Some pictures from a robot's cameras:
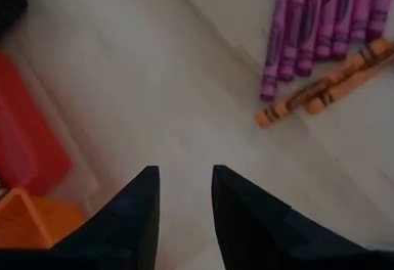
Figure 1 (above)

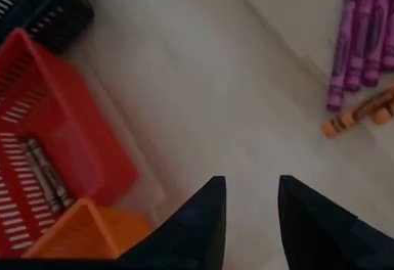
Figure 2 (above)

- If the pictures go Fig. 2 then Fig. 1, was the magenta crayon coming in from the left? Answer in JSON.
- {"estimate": "no"}
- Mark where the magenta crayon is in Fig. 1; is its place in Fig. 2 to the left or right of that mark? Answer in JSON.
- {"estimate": "right"}
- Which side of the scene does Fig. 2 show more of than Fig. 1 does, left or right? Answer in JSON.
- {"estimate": "left"}
